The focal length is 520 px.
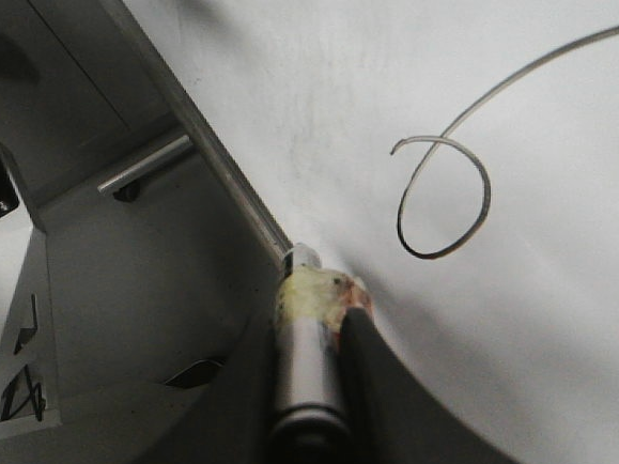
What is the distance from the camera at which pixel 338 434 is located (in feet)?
0.278

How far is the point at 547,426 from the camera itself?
0.681ft

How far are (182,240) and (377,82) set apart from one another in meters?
1.173

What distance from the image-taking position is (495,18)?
198mm

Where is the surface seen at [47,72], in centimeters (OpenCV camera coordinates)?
(-60.2, -36.8, 119.7)

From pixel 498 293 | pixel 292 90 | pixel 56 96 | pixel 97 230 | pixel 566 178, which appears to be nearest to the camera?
pixel 566 178

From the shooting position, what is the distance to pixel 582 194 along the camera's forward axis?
0.605 feet

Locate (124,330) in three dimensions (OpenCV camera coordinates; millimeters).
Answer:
(-467, 249, 1336)

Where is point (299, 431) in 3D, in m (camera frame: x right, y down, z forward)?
(-0.002, 0.031, 0.084)

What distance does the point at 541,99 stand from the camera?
190 millimetres

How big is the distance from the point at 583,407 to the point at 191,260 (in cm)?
120.0

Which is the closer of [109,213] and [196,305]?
[196,305]

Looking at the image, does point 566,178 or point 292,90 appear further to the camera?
point 292,90

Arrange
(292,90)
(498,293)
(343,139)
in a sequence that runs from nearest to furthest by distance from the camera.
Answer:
(498,293), (343,139), (292,90)

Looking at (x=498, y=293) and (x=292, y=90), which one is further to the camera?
(x=292, y=90)

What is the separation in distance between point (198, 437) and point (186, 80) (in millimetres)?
331

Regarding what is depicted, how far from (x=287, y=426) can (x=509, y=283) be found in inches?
5.92

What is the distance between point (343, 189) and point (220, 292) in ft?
3.433

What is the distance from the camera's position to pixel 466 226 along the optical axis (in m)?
0.220

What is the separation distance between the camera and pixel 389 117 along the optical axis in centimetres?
24.1

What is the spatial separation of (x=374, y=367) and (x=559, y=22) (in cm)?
15.3

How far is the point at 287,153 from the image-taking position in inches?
11.74

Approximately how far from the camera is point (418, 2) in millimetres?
221
